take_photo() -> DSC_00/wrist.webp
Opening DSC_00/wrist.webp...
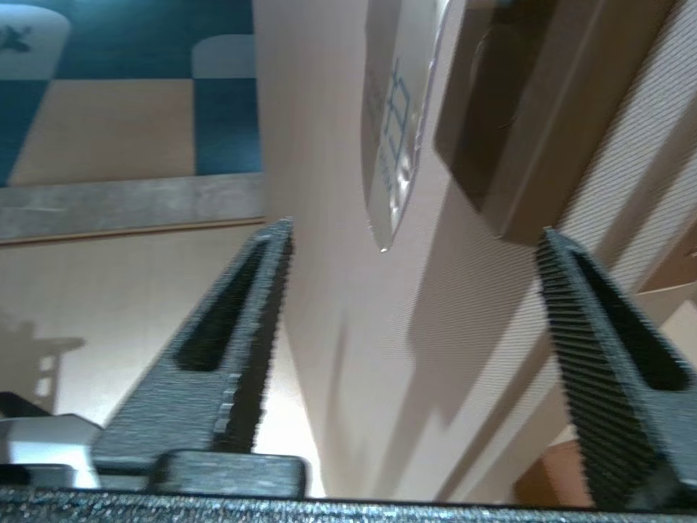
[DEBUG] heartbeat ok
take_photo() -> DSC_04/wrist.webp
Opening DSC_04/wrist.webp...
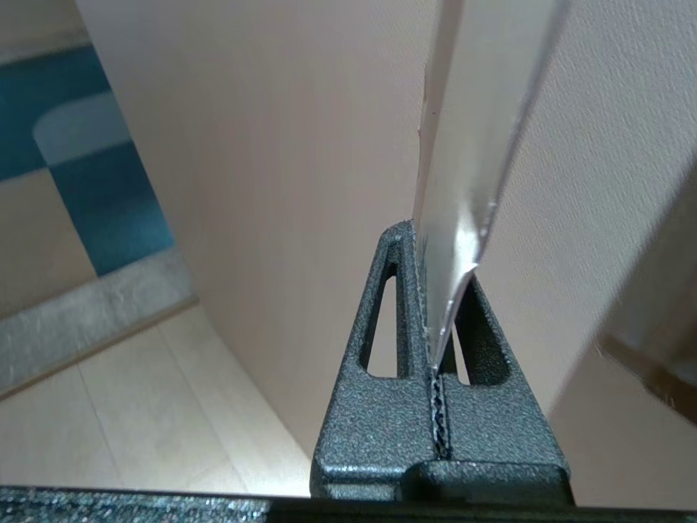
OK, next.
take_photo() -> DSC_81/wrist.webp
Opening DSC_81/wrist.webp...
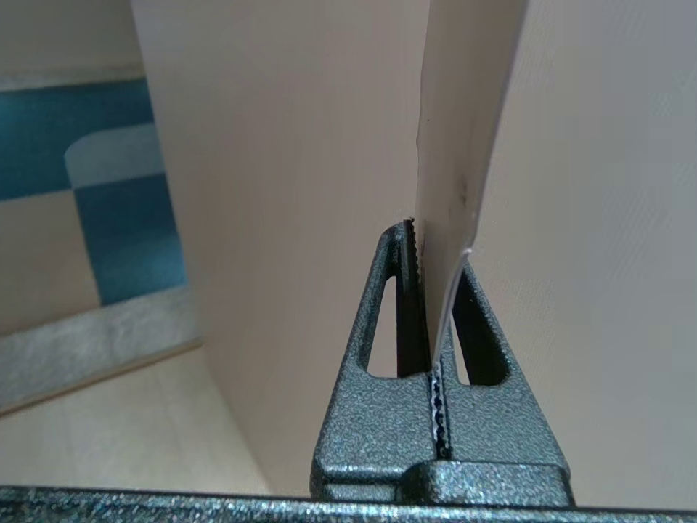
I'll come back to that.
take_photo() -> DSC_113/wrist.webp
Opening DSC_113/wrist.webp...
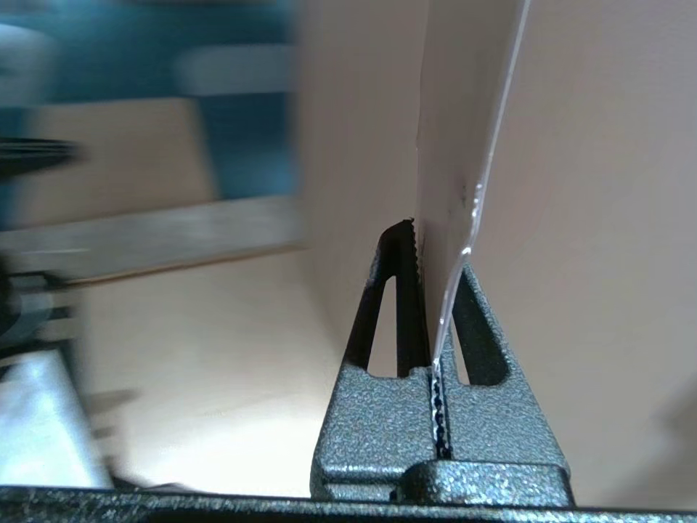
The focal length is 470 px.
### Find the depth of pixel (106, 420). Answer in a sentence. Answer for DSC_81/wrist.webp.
Pixel (106, 420) sits 1070 mm from the camera.

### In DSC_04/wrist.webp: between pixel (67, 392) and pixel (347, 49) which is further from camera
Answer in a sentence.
Of pixel (67, 392) and pixel (347, 49), the one with the larger depth is pixel (67, 392).

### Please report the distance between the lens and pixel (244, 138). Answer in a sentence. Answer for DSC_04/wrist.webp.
The estimated depth of pixel (244, 138) from the camera is 402 mm.

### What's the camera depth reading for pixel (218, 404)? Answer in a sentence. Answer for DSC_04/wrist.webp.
Seen from the camera, pixel (218, 404) lies at a depth of 1096 mm.

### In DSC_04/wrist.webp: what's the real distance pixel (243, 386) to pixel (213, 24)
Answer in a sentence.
The direct distance between pixel (243, 386) and pixel (213, 24) works out to 926 mm.

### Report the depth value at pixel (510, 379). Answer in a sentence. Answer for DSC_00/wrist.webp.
The distance between the lens and pixel (510, 379) is 210 mm.

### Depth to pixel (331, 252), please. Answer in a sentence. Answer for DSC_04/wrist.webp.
The camera is separated from pixel (331, 252) by 365 mm.

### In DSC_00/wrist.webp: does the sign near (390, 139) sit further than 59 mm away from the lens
Yep.

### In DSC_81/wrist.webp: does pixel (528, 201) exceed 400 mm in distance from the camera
Nope.

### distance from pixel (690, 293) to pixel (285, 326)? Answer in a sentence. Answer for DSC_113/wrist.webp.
The straight-line distance between pixel (690, 293) and pixel (285, 326) is 1007 mm.

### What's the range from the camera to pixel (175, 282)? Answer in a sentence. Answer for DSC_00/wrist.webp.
The range from the camera to pixel (175, 282) is 1257 mm.

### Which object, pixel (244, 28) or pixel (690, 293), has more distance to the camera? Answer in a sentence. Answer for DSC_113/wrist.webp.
Between pixel (244, 28) and pixel (690, 293), the object deeper in the scene is pixel (244, 28).

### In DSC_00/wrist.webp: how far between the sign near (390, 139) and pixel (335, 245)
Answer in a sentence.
A straight line from the sign near (390, 139) to pixel (335, 245) would be 382 mm long.

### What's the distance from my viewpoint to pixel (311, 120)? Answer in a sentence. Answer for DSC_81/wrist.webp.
The distance between the lens and pixel (311, 120) is 320 mm.

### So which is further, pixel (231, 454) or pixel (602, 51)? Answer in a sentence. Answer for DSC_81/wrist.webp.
Seen from the camera, of pixel (231, 454) and pixel (602, 51) the further one is pixel (231, 454).

